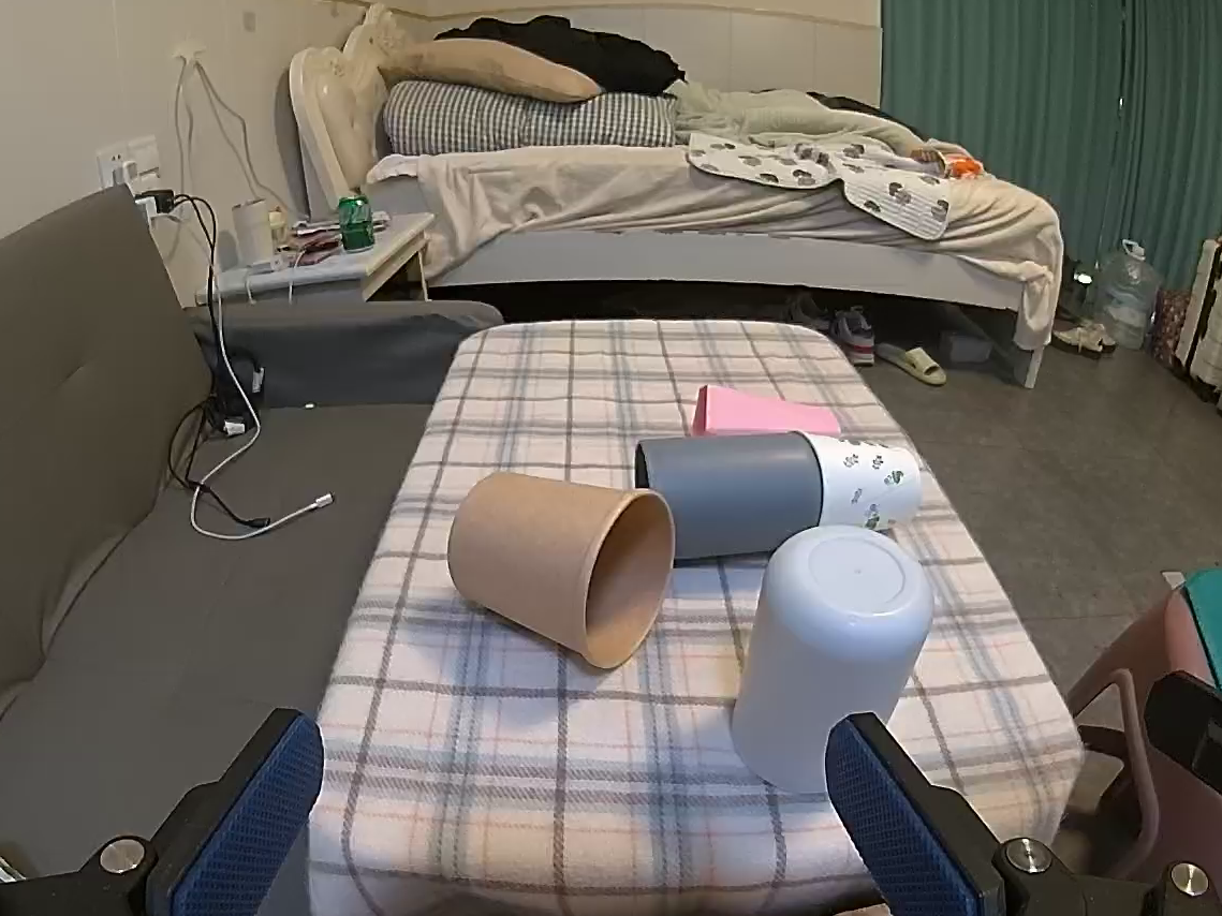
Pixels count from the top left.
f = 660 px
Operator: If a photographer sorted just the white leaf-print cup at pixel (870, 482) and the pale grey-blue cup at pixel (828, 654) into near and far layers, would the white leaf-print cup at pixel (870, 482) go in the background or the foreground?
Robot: the background
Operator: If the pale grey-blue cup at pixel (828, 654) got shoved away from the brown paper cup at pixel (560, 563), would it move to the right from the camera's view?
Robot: yes
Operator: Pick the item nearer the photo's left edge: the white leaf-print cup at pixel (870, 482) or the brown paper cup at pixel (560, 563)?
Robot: the brown paper cup
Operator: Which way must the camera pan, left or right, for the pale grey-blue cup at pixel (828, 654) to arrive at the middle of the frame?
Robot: right
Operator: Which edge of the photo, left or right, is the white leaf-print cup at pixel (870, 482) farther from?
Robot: left
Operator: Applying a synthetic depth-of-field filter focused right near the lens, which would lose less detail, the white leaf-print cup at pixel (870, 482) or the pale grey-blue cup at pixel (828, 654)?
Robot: the pale grey-blue cup
